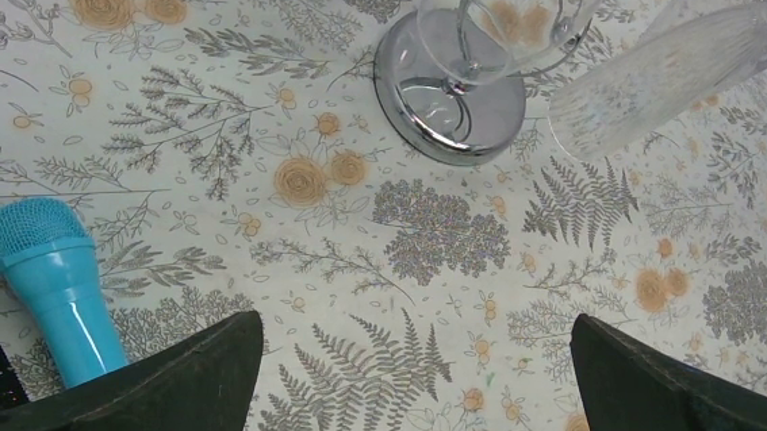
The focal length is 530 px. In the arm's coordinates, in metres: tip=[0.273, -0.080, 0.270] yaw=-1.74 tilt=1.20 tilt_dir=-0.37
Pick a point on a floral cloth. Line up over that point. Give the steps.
Floral cloth: pixel (187, 88)
Going straight down, the gripper lands at: (260, 376)
Error right in the picture: about -0.070 m
Error up in the picture: about 0.202 m
Picture right, in the arm's axes = (cos(yaw), sin(yaw)) = (cos(-1.74), sin(-1.74)) = (-0.168, -0.986)
Picture up, in the arm's axes = (-sin(yaw), cos(yaw)) = (0.986, -0.168)
Move = error right * picture right + error up * picture up = -0.070 * (-0.168, -0.986) + 0.202 * (0.986, -0.168) = (0.211, 0.035) m
Target = tip + move = (0.273, -0.080) + (0.211, 0.035) = (0.484, -0.045) m
Length of the move = sqrt(0.211^2 + 0.035^2) = 0.214 m
Already lined up (within 0.02 m)? 0.214 >= 0.02, so no
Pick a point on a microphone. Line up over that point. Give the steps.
Microphone: pixel (49, 268)
Going straight down, the gripper lands at: (260, 376)
Error right in the picture: about -0.125 m
Error up in the picture: about 0.052 m
Picture right, in the arm's axes = (cos(yaw), sin(yaw)) = (cos(-1.74), sin(-1.74)) = (-0.168, -0.986)
Picture up, in the arm's axes = (-sin(yaw), cos(yaw)) = (0.986, -0.168)
Move = error right * picture right + error up * picture up = -0.125 * (-0.168, -0.986) + 0.052 * (0.986, -0.168) = (0.072, 0.115) m
Target = tip + move = (0.273, -0.080) + (0.072, 0.115) = (0.345, 0.035) m
Length of the move = sqrt(0.072^2 + 0.115^2) = 0.136 m
Already lined up (within 0.02 m)? 0.136 >= 0.02, so no
